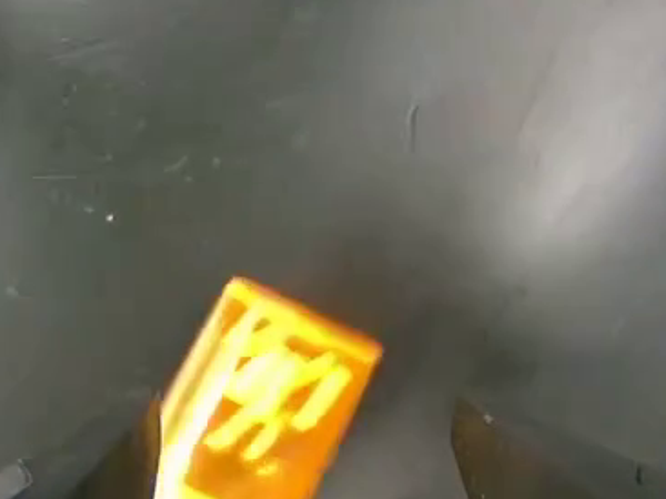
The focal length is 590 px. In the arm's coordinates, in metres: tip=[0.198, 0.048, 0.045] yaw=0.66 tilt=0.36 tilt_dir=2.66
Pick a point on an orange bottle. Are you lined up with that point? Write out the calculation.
Orange bottle: pixel (277, 368)
Spot straight below the gripper: (313, 405)
Error right in the picture ~ -0.007 m
Error up in the picture ~ 0.007 m
Picture right, in the arm's axes = (cos(yaw), sin(yaw)) = (cos(0.66), sin(0.66)) = (0.790, 0.613)
Picture up, in the arm's axes = (-sin(yaw), cos(yaw)) = (-0.613, 0.790)
Move = error right * picture right + error up * picture up = -0.007 * (0.790, 0.613) + 0.007 * (-0.613, 0.790) = (-0.010, 0.001) m
Target = tip + move = (0.198, 0.048) + (-0.010, 0.001) = (0.188, 0.049) m
Length of the move = sqrt((-0.010)**2 + 0.001**2) = 0.010 m
Lined up (within 0.02 m)? 0.010 < 0.02, so yes
